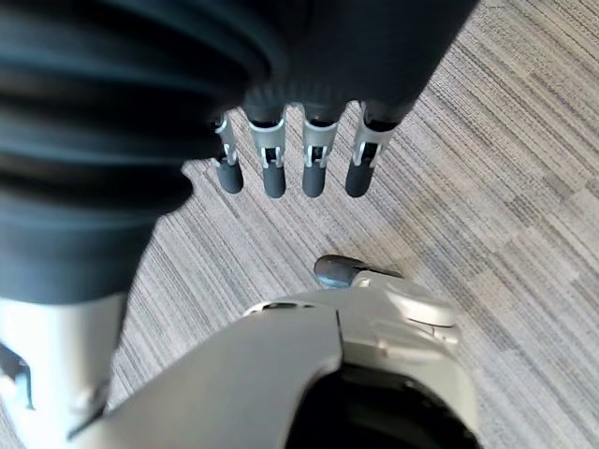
- Find the distance between point <58, 315> and the camera. Answer in centimeters.
- 7.6 cm
- i need the depth for point <349, 257>
Answer in centimeters.
- 59.4 cm
- Estimate how far point <349, 257> lies from point <159, 285> in the physical scene. Answer in centimeters.
- 42.1 cm
- From the camera, how far is point <438, 30> in centimeters?
- 7.4 cm
- From the camera, how far is point <234, 224> in centimeters?
- 64.5 cm
- i need the depth for point <167, 267>
Answer in centimeters.
- 66.0 cm
- Distance of point <159, 285> from the lens in centimeters?
- 66.0 cm
